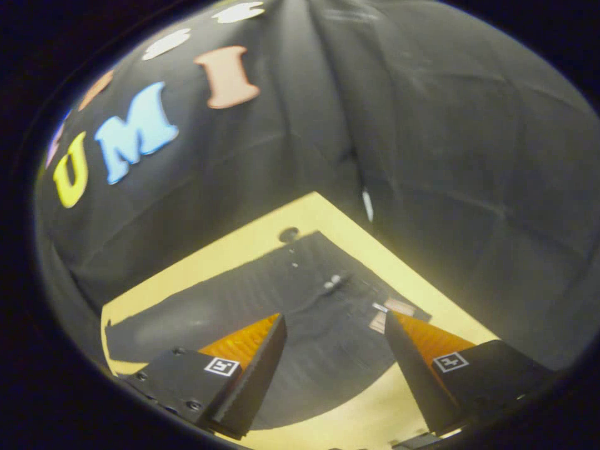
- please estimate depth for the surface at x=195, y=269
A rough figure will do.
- 19 inches.
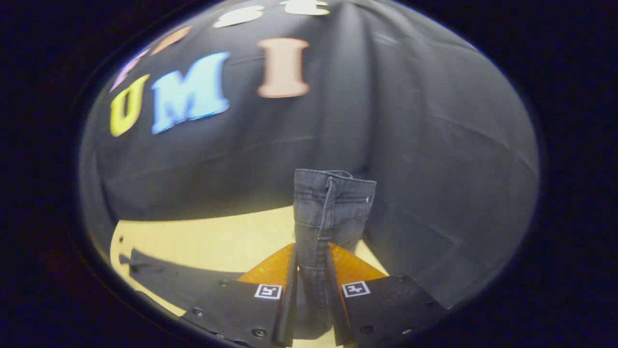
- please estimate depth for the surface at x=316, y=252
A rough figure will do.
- 5 inches.
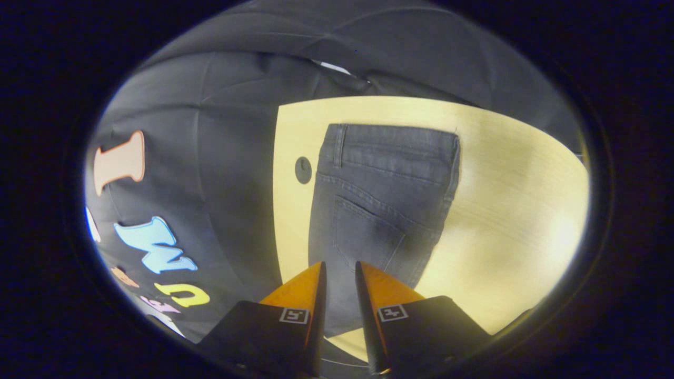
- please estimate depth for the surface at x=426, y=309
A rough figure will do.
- 2 inches.
